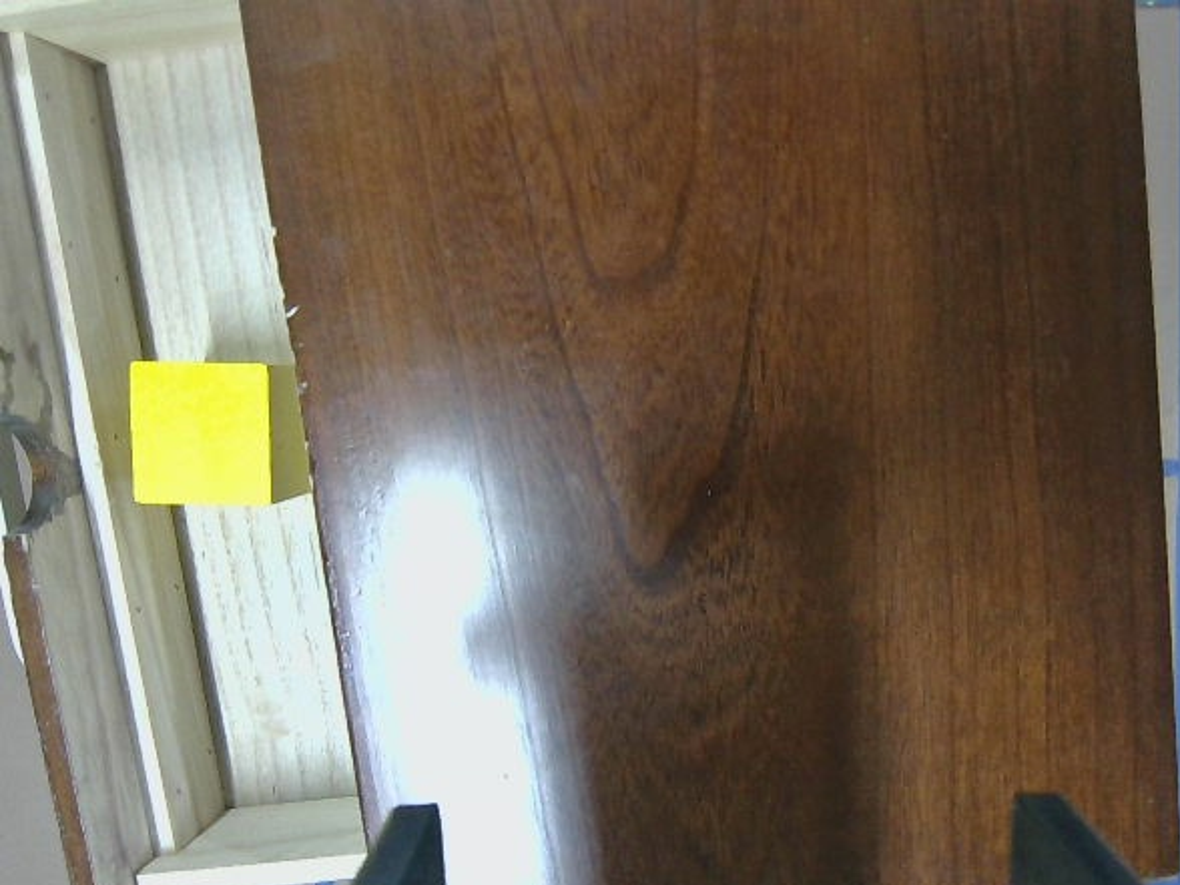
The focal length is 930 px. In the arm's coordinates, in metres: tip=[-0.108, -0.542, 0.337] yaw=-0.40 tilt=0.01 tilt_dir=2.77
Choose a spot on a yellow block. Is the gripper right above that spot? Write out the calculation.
Yellow block: at (215, 430)
Going straight down, the gripper lands at: (694, 628)
Error right in the image ≈ -0.168 m
Error up in the image ≈ 0.059 m
Image right, in the arm's axes = (cos(yaw), sin(yaw)) = (cos(-0.40), sin(-0.40)) = (0.921, -0.389)
Image up, in the arm's axes = (-sin(yaw), cos(yaw)) = (0.389, 0.921)
Move = error right × image right + error up × image up = -0.168 × (0.921, -0.389) + 0.059 × (0.389, 0.921) = (-0.132, 0.120) m
New position = tip + move = (-0.108, -0.542) + (-0.132, 0.120) = (-0.240, -0.422) m
Length of the move = √((-0.132)² + 0.120²) = 0.178 m
Lined up (within 0.02 m)? 0.178 ≥ 0.02, so no
